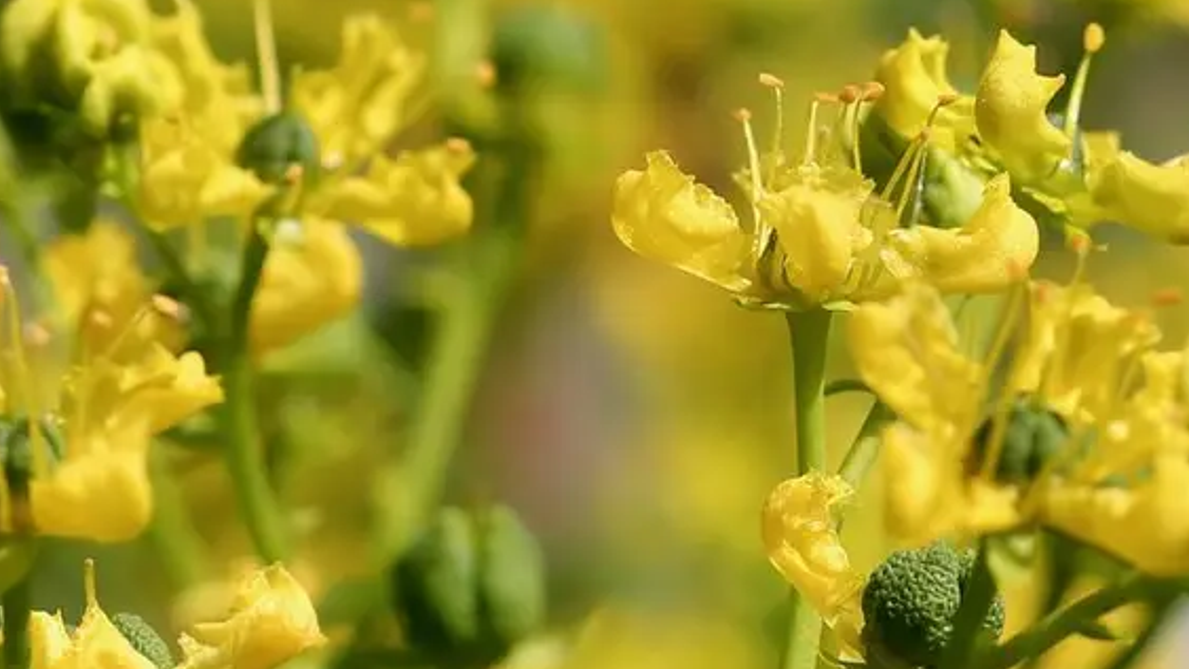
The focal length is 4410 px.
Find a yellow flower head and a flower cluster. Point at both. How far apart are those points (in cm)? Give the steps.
Yellow flower head: pixel (824, 216), depth ≈ 17.7 cm
Flower cluster: pixel (1130, 456), depth ≈ 16.8 cm
Gap across the image ≈ 1.5 cm
Depth gap = 17.7 - 16.8 = 0.9 cm
Distance = √(gap across the image² + depth gap²) = √(1.5² + 0.9²) = 1.7 cm
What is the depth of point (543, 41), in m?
0.227
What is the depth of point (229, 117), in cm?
19.3
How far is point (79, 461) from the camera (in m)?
0.173
